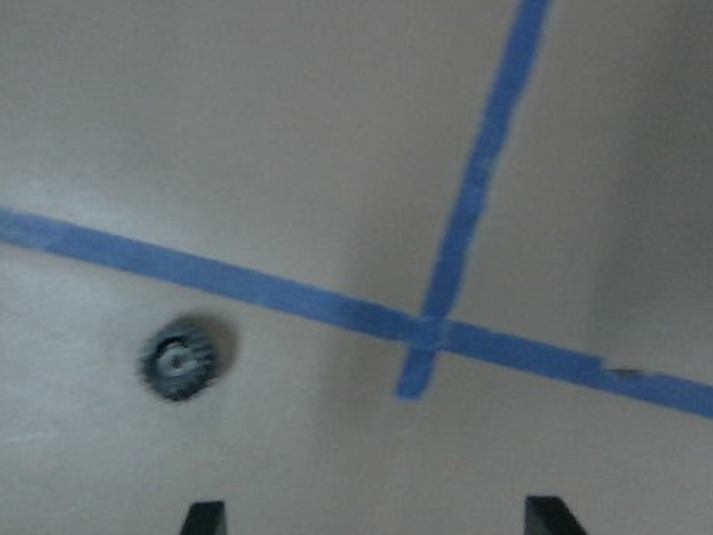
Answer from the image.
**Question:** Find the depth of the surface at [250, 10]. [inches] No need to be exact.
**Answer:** 8 in.

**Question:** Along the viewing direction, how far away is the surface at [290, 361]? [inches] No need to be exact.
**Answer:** 9 in.

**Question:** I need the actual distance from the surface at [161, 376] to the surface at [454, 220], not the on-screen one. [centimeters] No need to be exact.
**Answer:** 10 cm.

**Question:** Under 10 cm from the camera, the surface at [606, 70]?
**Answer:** No.

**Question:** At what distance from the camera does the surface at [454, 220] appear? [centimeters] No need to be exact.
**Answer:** 22 cm.

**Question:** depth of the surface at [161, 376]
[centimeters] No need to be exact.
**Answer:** 22 cm.

